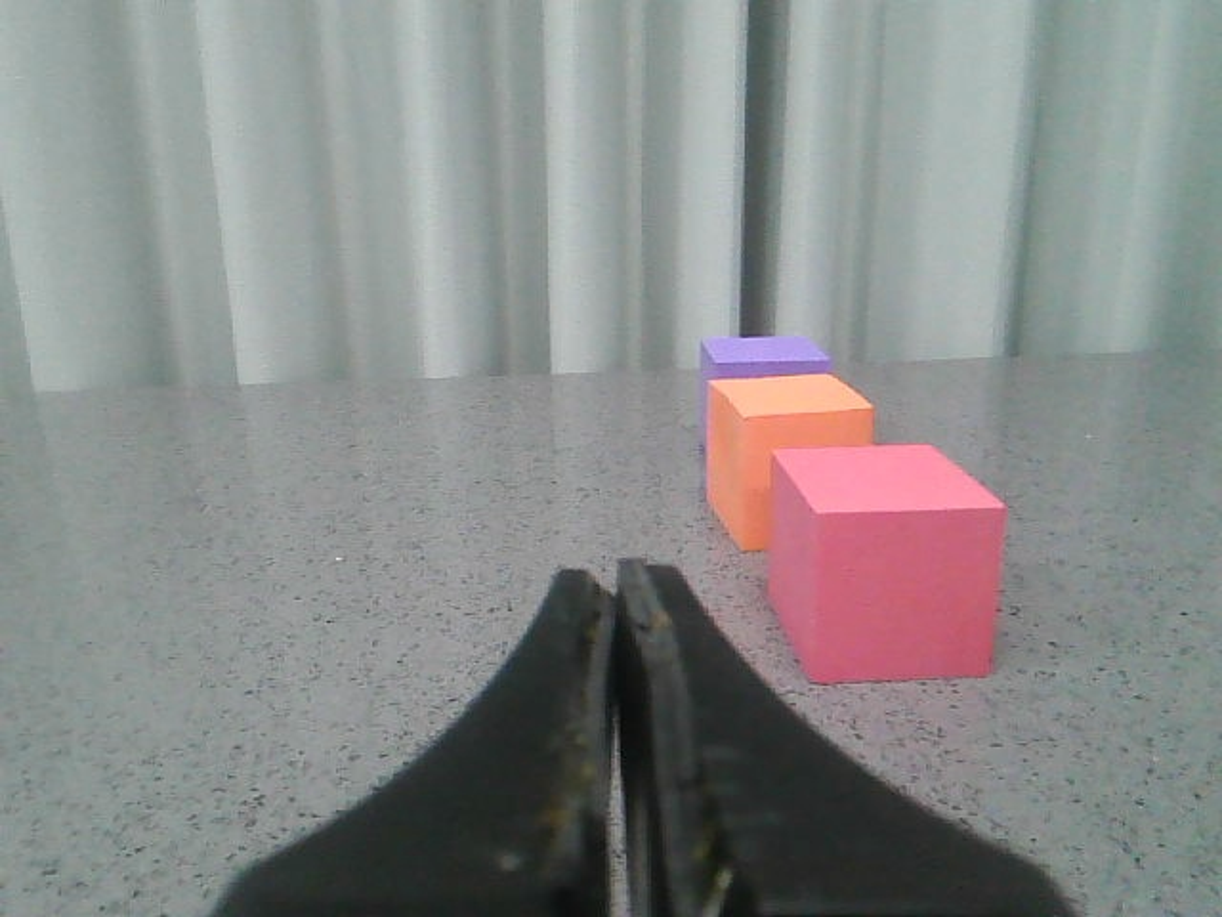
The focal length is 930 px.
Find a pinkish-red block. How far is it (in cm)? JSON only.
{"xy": [884, 562], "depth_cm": 29.5}
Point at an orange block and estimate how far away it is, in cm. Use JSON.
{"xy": [774, 411], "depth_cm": 39.4}
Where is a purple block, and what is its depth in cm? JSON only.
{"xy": [728, 358], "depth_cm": 49.5}
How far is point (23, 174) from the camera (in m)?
0.645
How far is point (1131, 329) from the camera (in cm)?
75.1
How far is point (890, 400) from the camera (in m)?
0.629
